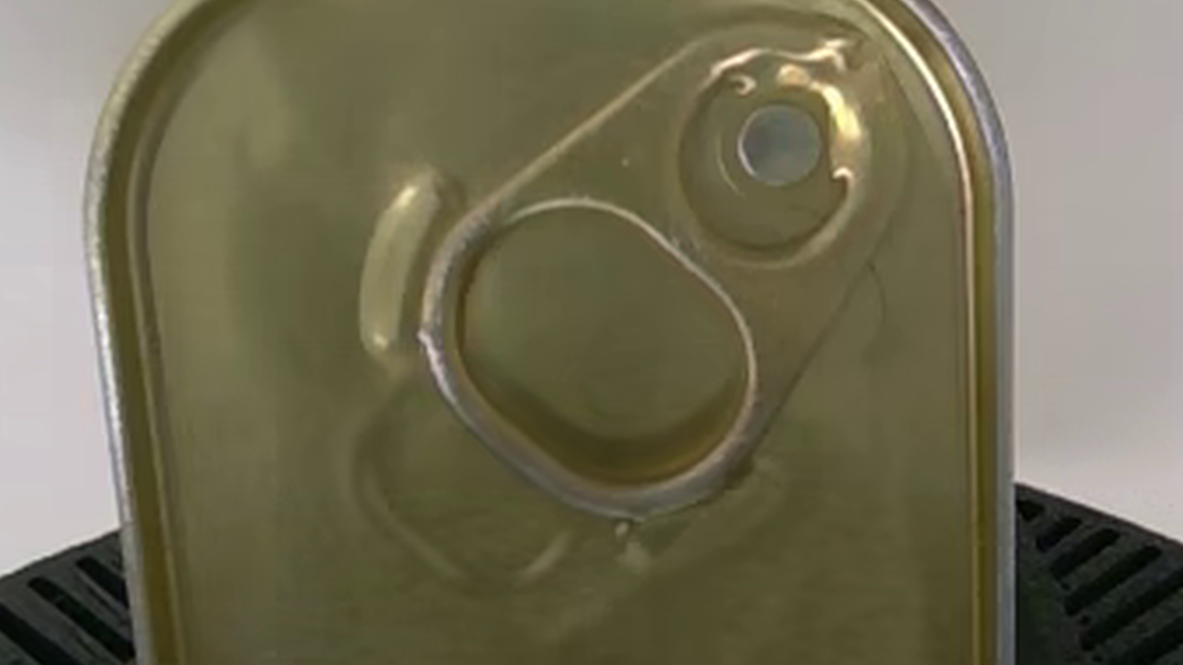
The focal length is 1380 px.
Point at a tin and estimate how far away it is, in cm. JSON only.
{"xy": [582, 645], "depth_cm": 8.5}
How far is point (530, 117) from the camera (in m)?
0.080
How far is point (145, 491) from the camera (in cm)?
8.1
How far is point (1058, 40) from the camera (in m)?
0.205
